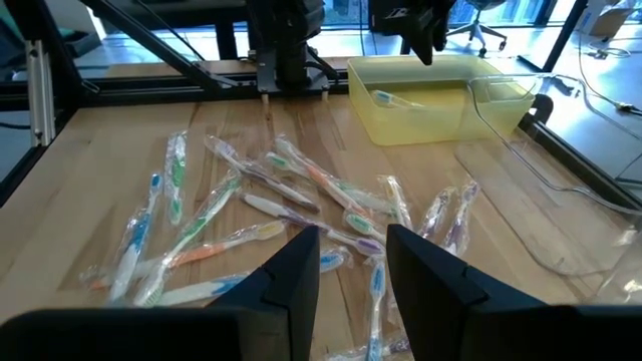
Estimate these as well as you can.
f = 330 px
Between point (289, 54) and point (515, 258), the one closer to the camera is point (515, 258).
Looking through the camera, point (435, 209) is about 37.3 centimeters away.
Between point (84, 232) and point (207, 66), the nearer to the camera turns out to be point (84, 232).
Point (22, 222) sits 34.4 centimeters from the camera.
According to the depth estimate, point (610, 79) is 278.1 centimeters from the camera.
